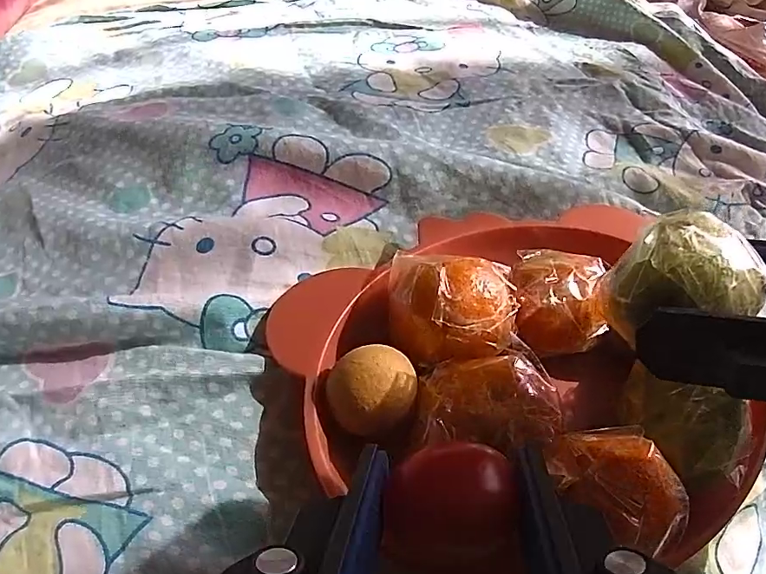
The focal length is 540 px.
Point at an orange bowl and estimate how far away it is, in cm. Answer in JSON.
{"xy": [334, 311], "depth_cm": 16.9}
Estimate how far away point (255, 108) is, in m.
0.238
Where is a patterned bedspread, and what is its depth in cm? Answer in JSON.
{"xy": [25, 252], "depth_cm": 16.2}
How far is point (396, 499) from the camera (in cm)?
11.0
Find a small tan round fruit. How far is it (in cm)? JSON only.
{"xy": [372, 386], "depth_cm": 14.7}
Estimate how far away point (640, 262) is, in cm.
12.5
